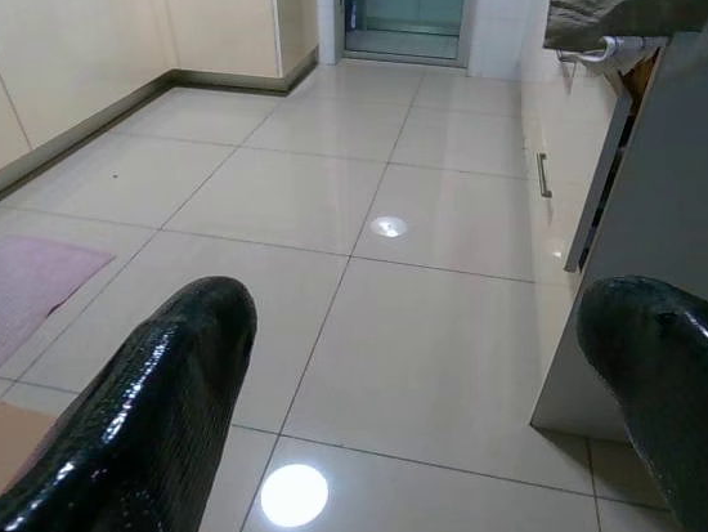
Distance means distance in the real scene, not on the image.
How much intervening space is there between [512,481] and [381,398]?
0.264 meters

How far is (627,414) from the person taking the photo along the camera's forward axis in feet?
0.288

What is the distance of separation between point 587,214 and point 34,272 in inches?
46.30

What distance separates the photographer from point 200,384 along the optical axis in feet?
0.249

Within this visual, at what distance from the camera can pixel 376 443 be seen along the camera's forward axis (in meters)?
0.893

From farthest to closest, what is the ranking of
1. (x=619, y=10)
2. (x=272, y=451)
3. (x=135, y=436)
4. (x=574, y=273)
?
(x=272, y=451) → (x=574, y=273) → (x=619, y=10) → (x=135, y=436)

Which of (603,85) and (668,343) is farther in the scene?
(603,85)

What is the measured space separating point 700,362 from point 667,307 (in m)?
0.012

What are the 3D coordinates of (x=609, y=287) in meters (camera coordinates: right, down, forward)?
(0.047, 0.004, 0.095)

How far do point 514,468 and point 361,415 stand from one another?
274mm

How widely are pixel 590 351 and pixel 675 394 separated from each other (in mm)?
25

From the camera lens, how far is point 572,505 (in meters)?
0.808

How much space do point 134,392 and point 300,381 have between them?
955mm

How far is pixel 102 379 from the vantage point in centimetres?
6.9

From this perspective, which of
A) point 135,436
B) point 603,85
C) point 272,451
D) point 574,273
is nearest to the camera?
point 135,436

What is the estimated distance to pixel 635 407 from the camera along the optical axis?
0.277ft

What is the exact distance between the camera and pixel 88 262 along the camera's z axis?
1251 mm

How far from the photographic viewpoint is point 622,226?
630mm

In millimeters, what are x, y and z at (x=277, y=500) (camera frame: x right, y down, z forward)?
(-120, 367, 823)

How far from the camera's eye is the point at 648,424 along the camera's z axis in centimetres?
8.1

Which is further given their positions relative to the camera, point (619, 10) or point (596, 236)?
point (596, 236)

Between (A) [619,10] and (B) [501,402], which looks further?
(B) [501,402]

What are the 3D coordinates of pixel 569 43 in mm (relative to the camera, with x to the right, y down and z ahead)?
(207, -214, 492)
